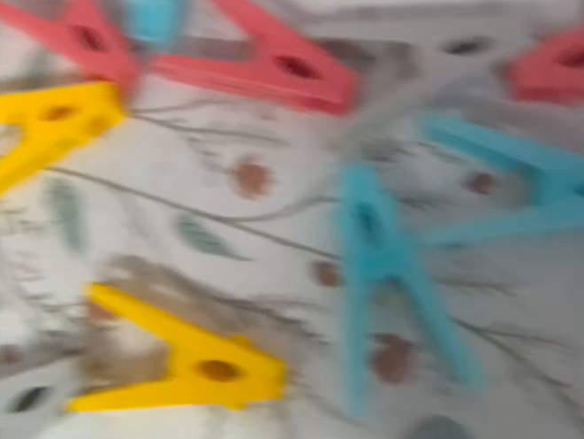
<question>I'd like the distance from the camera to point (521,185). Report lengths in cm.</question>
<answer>16.1 centimeters.</answer>
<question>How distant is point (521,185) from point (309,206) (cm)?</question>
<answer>5.3 centimeters.</answer>
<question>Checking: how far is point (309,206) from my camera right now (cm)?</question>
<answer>16.3 centimeters.</answer>
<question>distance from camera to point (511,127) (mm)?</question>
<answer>162 millimeters.</answer>
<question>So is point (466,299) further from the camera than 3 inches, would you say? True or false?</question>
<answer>True.</answer>
